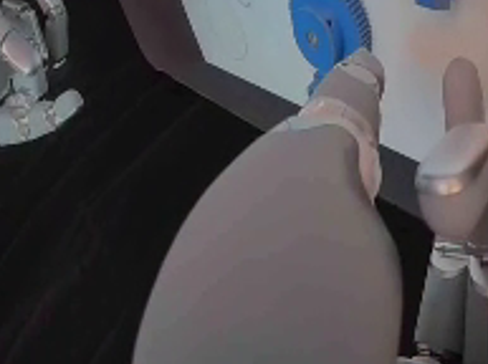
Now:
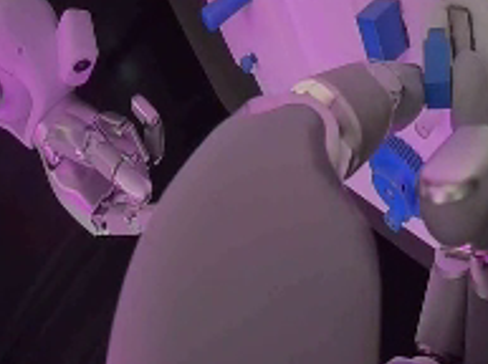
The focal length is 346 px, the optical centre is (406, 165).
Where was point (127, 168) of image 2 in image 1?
[18, 34]
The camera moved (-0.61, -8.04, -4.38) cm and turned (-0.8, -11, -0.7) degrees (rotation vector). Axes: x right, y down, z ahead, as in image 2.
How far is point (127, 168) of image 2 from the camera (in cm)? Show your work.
Match in image 1: (18, 34)
Lens distortion: too large to triangulate
Depth: about 23.2 cm
